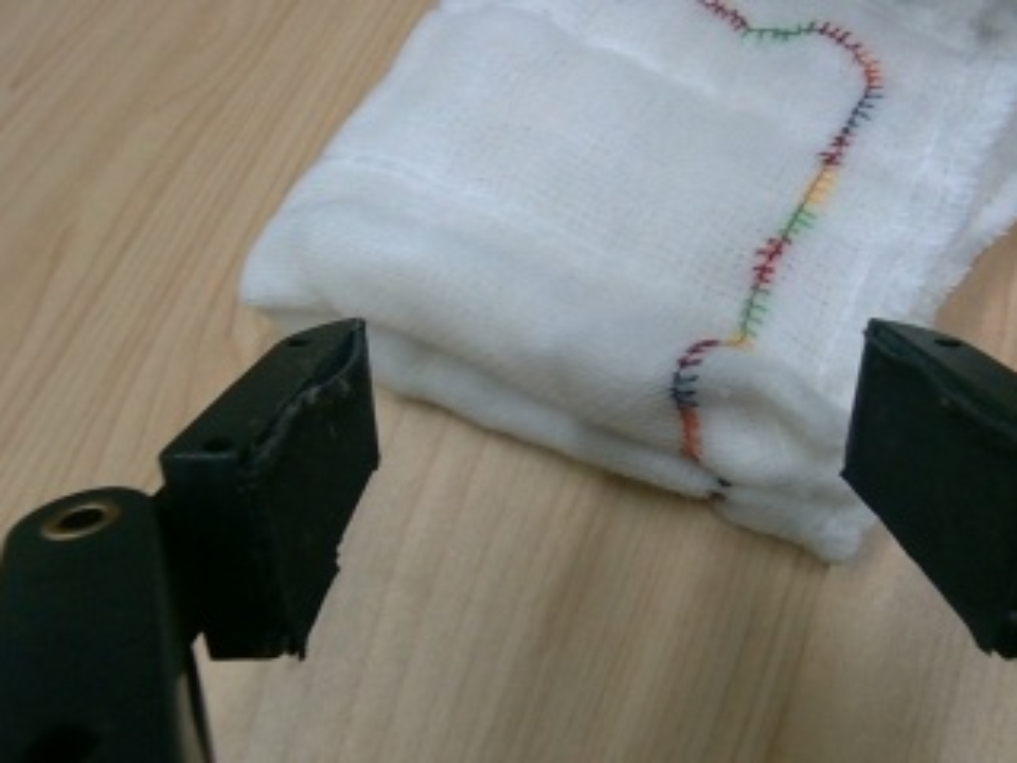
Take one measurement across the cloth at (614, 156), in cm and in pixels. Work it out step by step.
True span ≈ 12.5 cm
Edges: (393, 71), (947, 286)
Span in the image = √((947 − 393)² + (286 − 71)²) = 594 px
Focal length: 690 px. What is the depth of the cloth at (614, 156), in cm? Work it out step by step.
Depth = focal length × true span ÷ span in the image = 690 × 12.5 ÷ 594 = 14.5 cm
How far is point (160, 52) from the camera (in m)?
0.223
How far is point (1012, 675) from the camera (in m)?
0.117
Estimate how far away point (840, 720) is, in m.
0.119
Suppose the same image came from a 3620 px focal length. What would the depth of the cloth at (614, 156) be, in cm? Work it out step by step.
Depth = focal length × true span ÷ span in the image = 3620 × 12.5 ÷ 594 = 76.2 cm
